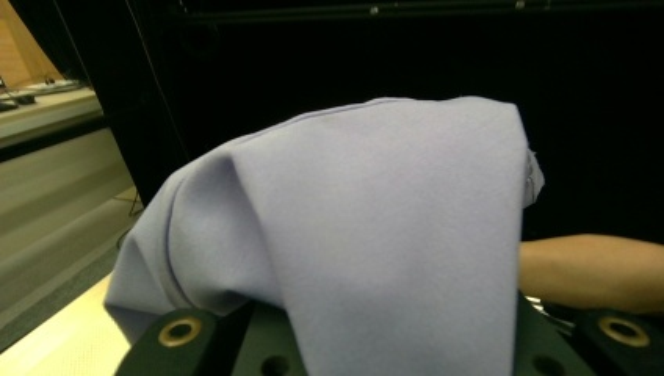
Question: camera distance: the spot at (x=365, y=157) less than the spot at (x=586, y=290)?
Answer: yes

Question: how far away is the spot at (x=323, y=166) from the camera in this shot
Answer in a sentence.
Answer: In camera coordinates, the spot at (x=323, y=166) has a depth of 6.7 centimetres.

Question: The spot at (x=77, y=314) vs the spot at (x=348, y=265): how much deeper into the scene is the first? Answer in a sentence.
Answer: The extra depth of the spot at (x=77, y=314) over the spot at (x=348, y=265) is 42.2 centimetres.

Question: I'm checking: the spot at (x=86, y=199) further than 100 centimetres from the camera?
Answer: yes

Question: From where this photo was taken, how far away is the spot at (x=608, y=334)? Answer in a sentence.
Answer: Along the camera's viewing axis, the spot at (x=608, y=334) is 6.2 centimetres out.

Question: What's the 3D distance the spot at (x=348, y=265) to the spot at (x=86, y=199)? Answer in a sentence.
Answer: Measured point to point, the spot at (x=348, y=265) and the spot at (x=86, y=199) are 183.5 centimetres apart.

